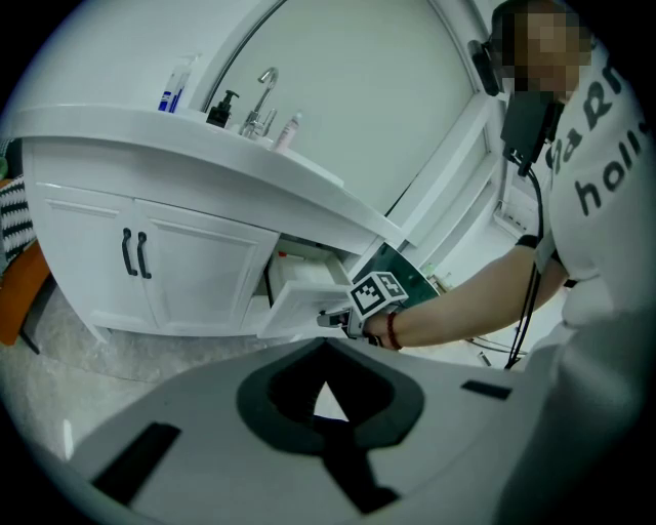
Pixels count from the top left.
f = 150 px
Prompt: What's the camera's distance to pixel (276, 128), in cm?
Response: 63.1

Prompt: Which is closer to where the photo was taken from, pixel (426, 157) or pixel (189, 312)?
Response: pixel (189, 312)

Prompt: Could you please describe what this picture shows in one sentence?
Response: A wide-angle view shows a person in a white printed top reaching with a gripper device, marked with black-and-white square patterns, towards an open drawer in a white cabinet below a sink counter and mirror.

Prompt: Please compute the straight-line distance between pixel (276, 128) and pixel (453, 268). Measure in cm.
Response: 330.6

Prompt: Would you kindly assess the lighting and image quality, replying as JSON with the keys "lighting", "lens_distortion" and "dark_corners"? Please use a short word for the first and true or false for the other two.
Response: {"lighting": "bright", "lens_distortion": true, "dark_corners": true}

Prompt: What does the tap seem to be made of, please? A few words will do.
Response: Shiny, silver-coloured metal

Prompt: Find the depth of the white vanity at (186, 268). Measure in cm.
Response: 27.8

